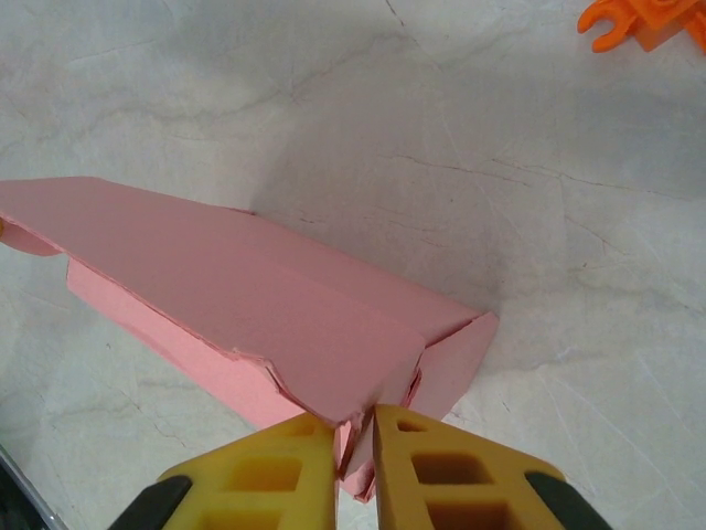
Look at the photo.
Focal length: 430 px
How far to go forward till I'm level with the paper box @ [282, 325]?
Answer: 1.4 cm.
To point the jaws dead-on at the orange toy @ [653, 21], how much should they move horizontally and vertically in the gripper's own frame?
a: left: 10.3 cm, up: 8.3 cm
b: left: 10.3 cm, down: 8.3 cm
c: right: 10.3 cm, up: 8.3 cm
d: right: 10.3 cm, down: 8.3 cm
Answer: c
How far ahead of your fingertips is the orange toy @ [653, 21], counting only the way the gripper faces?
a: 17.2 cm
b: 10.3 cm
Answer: b
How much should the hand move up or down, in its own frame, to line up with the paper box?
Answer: Up: 1.7 cm.
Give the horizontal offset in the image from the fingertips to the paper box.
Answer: Left: 1.6 cm.
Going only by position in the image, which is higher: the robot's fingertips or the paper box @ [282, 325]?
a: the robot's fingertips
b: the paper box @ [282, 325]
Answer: b
